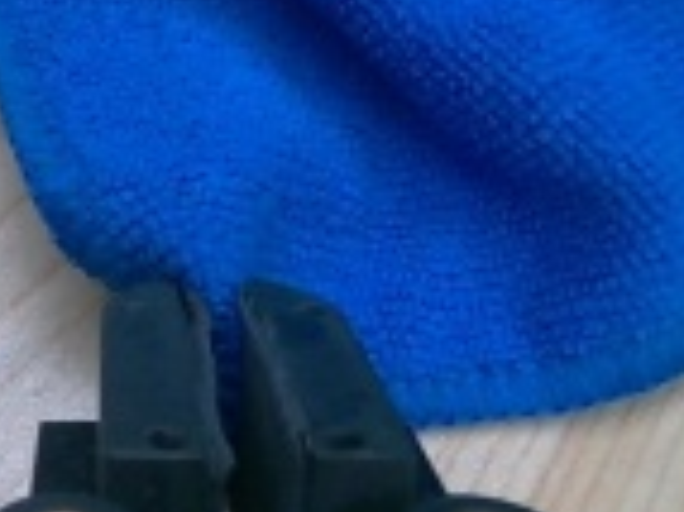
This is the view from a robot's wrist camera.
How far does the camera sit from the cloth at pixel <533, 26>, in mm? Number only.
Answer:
114
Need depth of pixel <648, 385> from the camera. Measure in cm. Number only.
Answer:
11.4
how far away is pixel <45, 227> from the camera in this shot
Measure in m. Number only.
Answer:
0.114
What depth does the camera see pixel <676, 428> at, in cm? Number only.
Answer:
12.5
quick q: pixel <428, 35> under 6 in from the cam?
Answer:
yep
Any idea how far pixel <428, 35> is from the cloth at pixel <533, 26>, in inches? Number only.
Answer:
0.4
